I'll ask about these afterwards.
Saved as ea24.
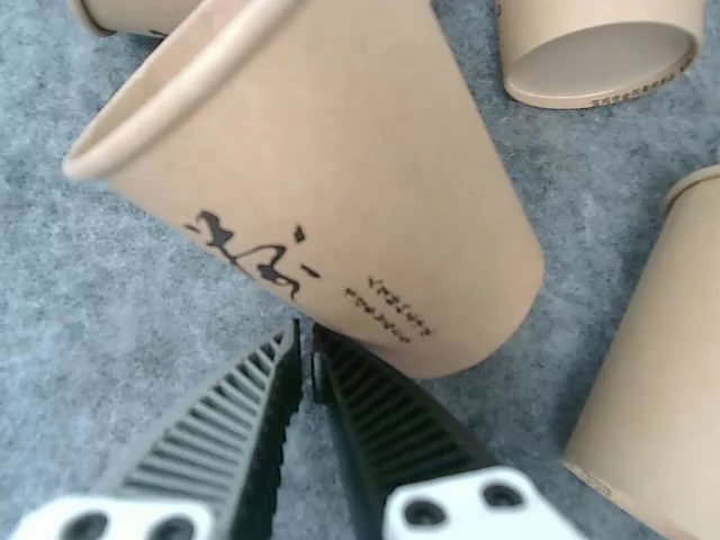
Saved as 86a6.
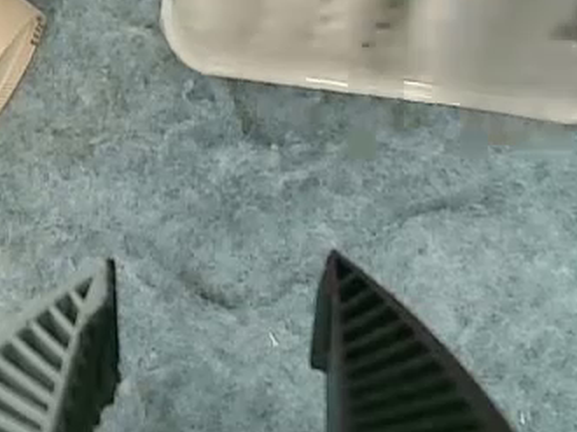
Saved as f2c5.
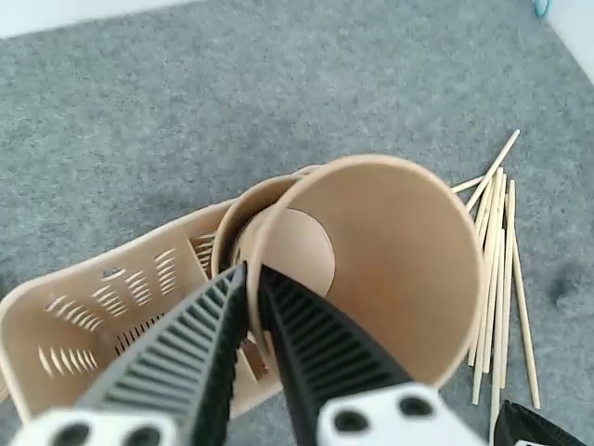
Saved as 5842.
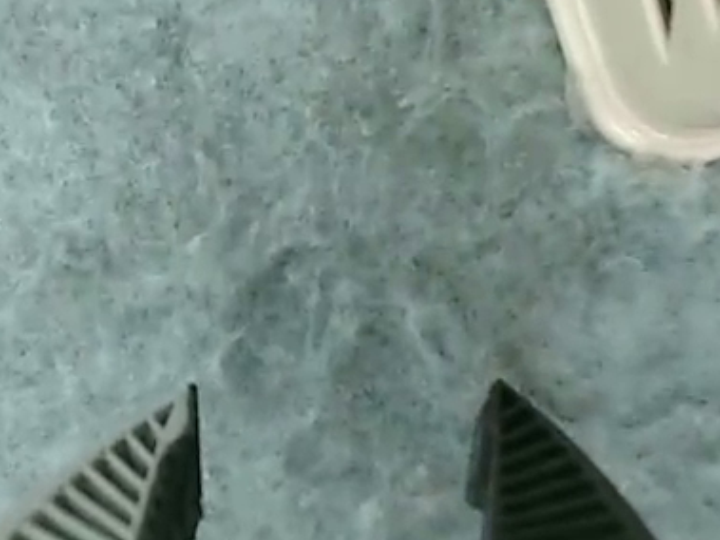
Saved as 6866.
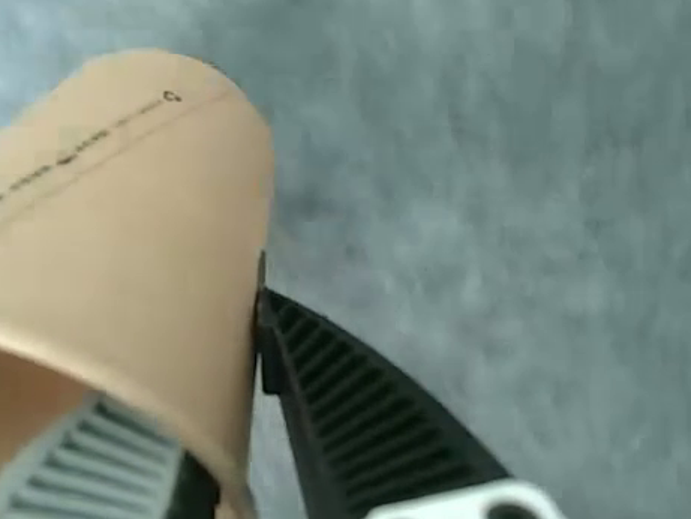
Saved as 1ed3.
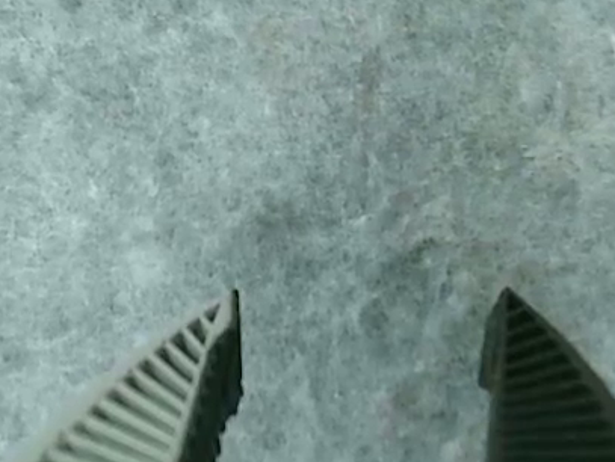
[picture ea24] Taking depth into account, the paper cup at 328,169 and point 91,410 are 0.097m apart.
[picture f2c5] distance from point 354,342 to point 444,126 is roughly 0.361m
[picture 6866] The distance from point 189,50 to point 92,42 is 0.028m.
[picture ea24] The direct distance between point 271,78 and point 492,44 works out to 0.133m.
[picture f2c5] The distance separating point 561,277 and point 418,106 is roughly 0.206m.
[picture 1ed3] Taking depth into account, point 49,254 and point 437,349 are 0.093m apart.
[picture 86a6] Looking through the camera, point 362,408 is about 0.100m away.
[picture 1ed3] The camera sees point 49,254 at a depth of 0.160m.
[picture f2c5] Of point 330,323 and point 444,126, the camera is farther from point 444,126.
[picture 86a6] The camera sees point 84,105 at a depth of 0.240m.
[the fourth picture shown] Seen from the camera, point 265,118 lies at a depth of 0.156m.
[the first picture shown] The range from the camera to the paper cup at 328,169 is 0.075m.
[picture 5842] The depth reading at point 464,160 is 0.157m.
